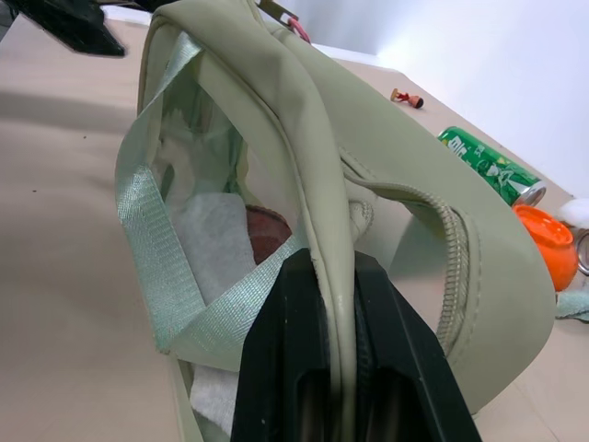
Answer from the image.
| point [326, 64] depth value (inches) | 5.0 |
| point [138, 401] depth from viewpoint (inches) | 7.2 |
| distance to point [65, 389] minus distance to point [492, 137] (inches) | -20.1 |
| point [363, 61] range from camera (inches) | 35.6 |
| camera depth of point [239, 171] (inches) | 8.3 |
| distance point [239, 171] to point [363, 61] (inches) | 31.8 |
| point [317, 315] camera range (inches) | 2.5 |
